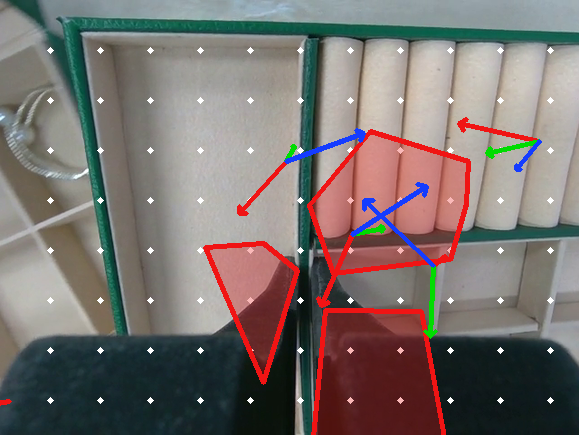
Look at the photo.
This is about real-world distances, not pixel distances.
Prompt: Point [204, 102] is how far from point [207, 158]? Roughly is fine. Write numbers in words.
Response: Eighteen millimetres.

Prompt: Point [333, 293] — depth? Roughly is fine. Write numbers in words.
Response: One hundred four millimetres.

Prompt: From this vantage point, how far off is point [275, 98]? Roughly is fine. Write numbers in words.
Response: One hundred thirty-four millimetres.

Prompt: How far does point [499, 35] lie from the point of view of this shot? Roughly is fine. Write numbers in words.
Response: One hundred eighteen millimetres.

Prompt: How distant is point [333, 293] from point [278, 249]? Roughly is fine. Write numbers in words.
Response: Fifty millimetres.

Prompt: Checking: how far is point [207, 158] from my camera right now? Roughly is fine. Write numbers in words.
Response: One hundred thirty-eight millimetres.

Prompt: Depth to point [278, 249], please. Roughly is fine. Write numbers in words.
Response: One hundred fifty-one millimetres.

